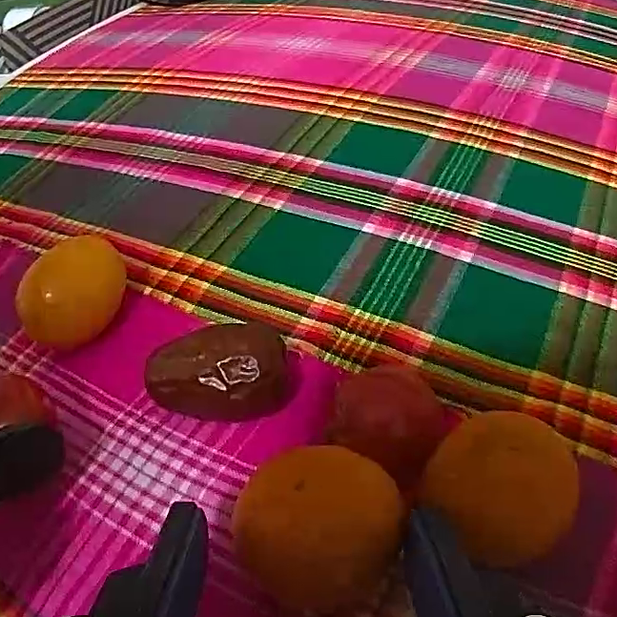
Q: Is the brown date too wide for a 6 cm grip?
A: no
Q: Ignoring horizontal offset, is the yellow-orange fruit seen at 71,289 down or up from the red fruit seen at 386,413 in the frame?
A: up
Q: Which direction, right or left, would a robot push the red fruit seen at 386,413 to get it to the brown date?
A: left
Q: Does the yellow-orange fruit seen at 71,289 appear to the left or to the right of the brown date in the frame?
A: left
